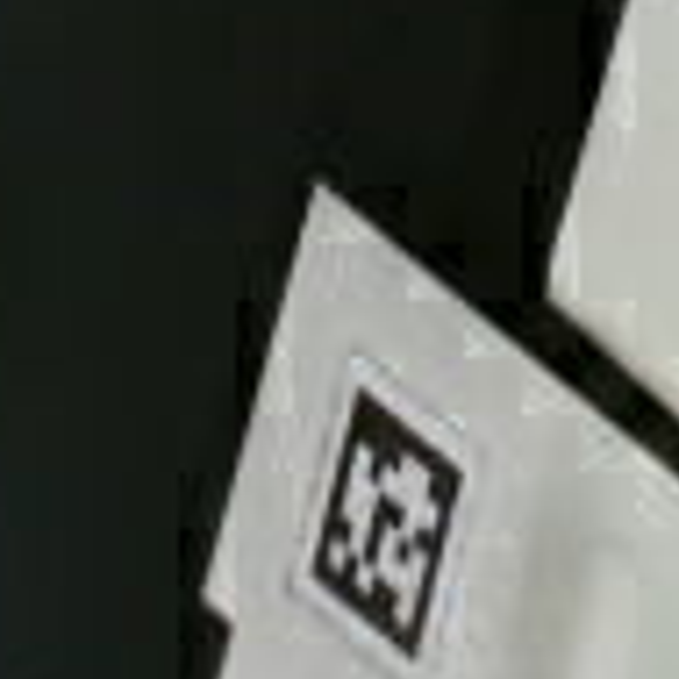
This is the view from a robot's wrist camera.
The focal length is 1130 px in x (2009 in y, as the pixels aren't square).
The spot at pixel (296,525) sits 19.7cm from the camera.
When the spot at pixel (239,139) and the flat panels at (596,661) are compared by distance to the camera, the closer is the flat panels at (596,661).
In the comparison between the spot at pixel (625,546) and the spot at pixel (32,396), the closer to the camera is the spot at pixel (625,546).
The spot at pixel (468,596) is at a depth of 19.1cm.
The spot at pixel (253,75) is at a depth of 21.3cm.
